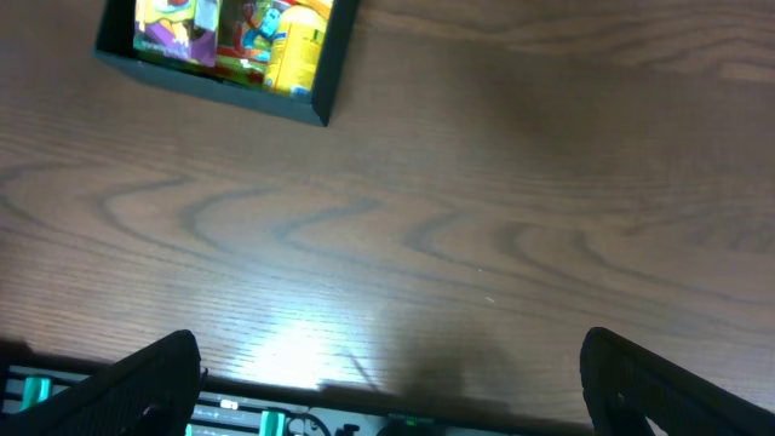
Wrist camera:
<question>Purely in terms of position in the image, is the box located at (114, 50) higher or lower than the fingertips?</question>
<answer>In the image, the box located at (114, 50) appears higher than the fingertips.</answer>
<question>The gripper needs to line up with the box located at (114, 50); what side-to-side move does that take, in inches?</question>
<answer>About 10.2 inches to the left, I think.</answer>
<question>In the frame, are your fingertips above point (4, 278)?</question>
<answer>No.</answer>
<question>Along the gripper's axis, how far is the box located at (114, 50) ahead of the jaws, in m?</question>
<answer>0.327 meters ahead.</answer>
